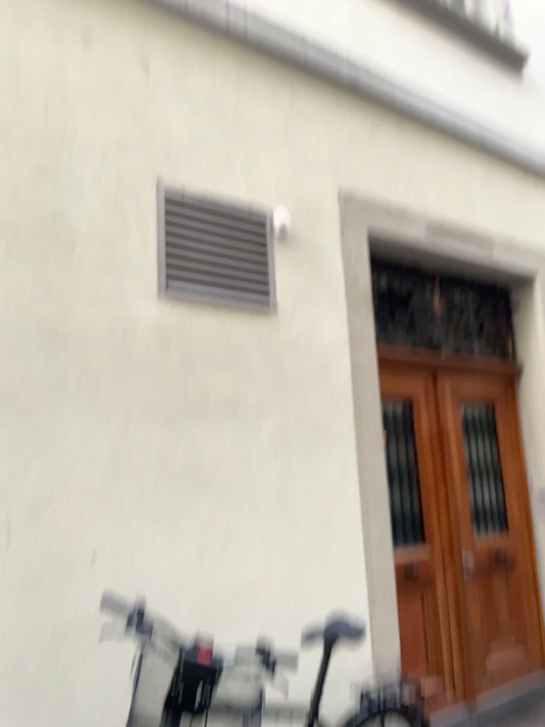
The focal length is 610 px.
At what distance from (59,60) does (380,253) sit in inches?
79.4

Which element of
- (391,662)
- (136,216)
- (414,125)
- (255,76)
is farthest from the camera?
(414,125)

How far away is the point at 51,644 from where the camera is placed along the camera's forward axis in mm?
2027

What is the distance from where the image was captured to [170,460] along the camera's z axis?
2404 millimetres

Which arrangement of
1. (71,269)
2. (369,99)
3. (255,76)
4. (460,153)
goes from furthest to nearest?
(460,153) > (369,99) > (255,76) > (71,269)

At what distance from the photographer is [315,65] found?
3.27 metres

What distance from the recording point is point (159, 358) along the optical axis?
2.46 metres

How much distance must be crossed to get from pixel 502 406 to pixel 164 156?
2868 mm

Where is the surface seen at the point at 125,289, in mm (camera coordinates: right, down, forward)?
(-587, -283, 2426)

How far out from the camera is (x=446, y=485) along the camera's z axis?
378cm

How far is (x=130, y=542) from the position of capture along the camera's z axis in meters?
2.25

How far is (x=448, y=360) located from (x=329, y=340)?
1275 mm

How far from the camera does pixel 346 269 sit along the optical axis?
3.16 m

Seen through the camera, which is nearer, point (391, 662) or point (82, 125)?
point (82, 125)

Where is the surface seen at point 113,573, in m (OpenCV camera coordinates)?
(-0.57, 0.75, 2.19)

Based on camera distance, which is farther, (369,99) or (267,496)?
(369,99)

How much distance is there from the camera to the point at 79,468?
2.19m

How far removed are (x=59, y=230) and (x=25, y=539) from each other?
3.66 feet

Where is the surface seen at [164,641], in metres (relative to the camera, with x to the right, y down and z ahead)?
(-0.40, 1.02, 2.24)

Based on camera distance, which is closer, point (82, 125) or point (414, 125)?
point (82, 125)

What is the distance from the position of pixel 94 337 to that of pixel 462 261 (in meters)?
2.60

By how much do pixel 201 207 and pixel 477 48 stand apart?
290cm

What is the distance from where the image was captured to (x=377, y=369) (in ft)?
11.7
